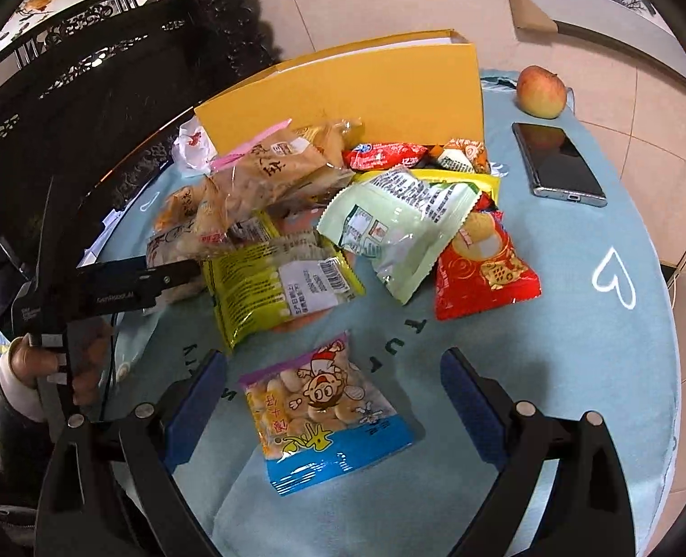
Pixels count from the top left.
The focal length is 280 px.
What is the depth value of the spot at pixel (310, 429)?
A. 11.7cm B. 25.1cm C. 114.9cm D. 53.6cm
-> A. 11.7cm
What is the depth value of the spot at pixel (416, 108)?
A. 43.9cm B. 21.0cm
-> B. 21.0cm
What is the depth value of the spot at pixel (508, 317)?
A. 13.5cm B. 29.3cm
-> A. 13.5cm
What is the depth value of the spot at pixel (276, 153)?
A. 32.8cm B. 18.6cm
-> B. 18.6cm
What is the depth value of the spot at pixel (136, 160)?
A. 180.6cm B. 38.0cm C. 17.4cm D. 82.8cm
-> B. 38.0cm
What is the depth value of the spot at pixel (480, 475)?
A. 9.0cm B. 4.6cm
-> A. 9.0cm
